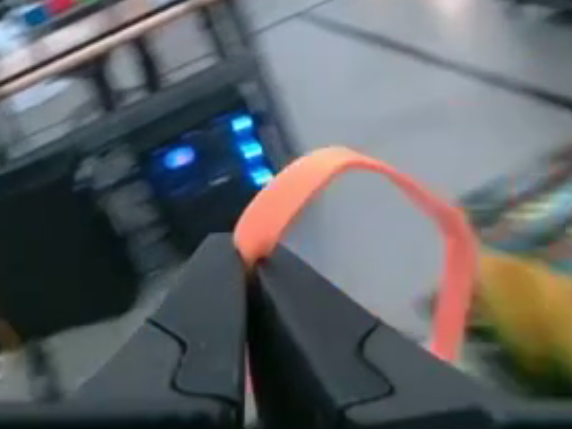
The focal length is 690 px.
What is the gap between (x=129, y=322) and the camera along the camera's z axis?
230.3cm

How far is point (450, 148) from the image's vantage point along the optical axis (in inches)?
103.93

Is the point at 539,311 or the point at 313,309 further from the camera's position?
the point at 539,311

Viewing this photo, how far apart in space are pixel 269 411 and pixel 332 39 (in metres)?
4.145

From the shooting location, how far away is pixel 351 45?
390.7cm

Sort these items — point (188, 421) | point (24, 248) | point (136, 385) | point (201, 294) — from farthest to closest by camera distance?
point (24, 248)
point (201, 294)
point (136, 385)
point (188, 421)

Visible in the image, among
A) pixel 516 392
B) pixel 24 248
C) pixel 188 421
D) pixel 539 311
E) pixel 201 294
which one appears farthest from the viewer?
pixel 24 248

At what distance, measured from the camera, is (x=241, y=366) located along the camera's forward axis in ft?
0.230

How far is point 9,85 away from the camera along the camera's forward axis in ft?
7.504

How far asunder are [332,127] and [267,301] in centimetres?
306.3

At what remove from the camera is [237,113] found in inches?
97.53

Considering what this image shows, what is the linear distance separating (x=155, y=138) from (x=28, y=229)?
0.562 m

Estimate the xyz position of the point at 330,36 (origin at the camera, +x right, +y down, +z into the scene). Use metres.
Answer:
(0.254, -1.068, 4.116)

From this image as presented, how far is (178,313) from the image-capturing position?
7.7 cm

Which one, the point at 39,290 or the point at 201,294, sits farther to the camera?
the point at 39,290

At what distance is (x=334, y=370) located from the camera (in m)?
0.067

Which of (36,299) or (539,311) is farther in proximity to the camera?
(36,299)

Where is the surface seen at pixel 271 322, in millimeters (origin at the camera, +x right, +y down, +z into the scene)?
(-2, 13, 83)

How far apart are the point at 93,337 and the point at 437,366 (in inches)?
92.89

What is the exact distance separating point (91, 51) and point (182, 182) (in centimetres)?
57.4

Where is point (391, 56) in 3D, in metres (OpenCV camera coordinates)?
(0.526, -0.815, 3.558)

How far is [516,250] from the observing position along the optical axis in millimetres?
284

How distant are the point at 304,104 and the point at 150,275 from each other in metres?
1.337
